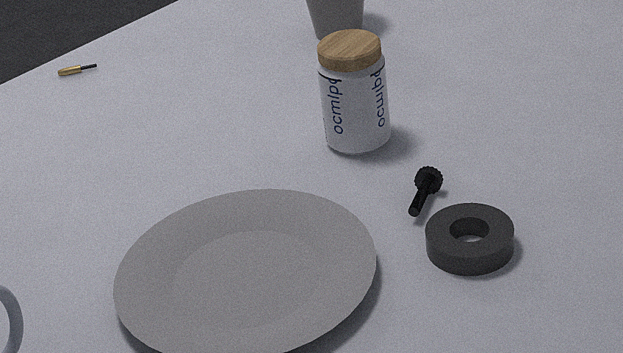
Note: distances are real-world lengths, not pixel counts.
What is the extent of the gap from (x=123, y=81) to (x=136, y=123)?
3.82 inches

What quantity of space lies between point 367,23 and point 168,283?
473 mm

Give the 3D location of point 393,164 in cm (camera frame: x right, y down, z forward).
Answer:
(7.5, -1.1, 93.8)

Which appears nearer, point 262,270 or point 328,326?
point 328,326

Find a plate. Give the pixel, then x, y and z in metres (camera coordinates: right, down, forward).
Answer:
[245, 273], at (-0.054, 0.079, 0.828)

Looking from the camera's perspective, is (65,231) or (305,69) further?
(305,69)

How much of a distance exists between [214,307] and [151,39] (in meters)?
0.500

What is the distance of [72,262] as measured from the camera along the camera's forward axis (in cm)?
87.3

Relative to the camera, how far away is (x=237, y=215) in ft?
2.901

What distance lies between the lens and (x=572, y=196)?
868 millimetres

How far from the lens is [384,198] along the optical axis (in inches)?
35.29

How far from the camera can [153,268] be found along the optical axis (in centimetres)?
83.7

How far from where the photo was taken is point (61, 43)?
2.649m

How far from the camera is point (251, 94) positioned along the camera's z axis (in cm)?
107.4

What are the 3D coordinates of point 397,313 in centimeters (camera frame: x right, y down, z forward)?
(6.6, 10.4, 77.5)

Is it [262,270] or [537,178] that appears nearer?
[262,270]

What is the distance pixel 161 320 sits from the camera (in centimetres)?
78.4

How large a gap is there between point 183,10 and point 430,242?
0.580 meters
